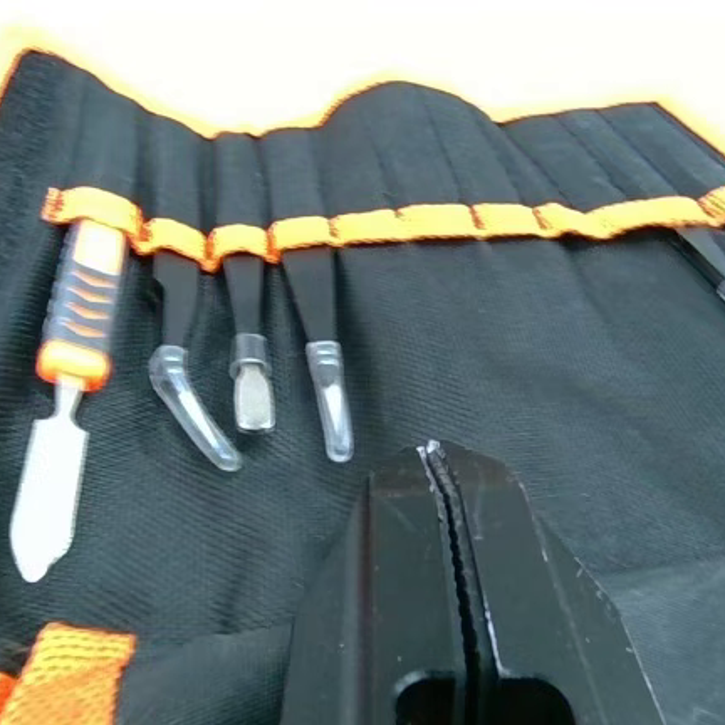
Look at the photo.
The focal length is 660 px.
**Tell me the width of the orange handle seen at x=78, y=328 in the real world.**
0.4 inches.

